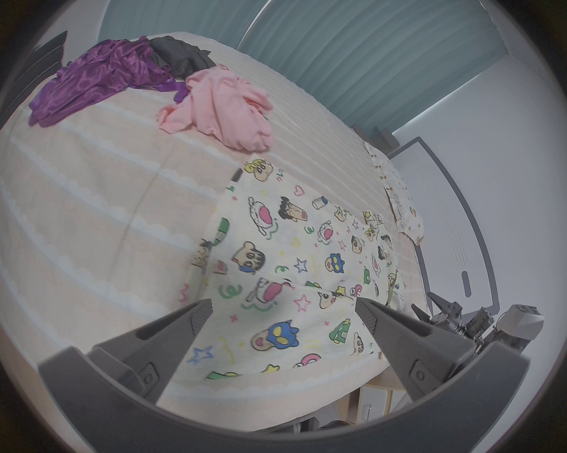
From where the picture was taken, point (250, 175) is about 0.24m away.
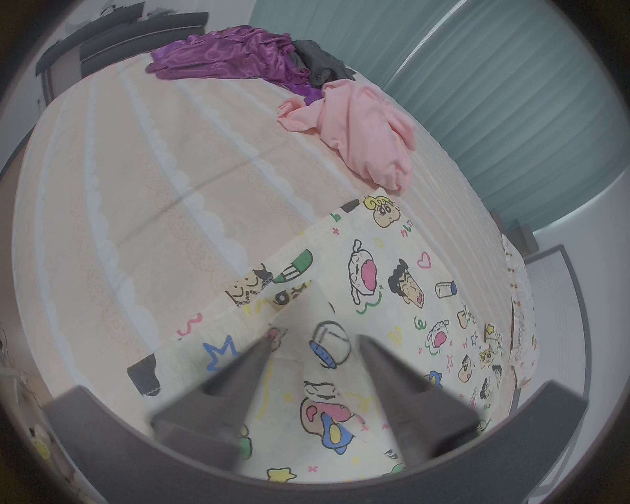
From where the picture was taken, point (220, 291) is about 0.10m away.
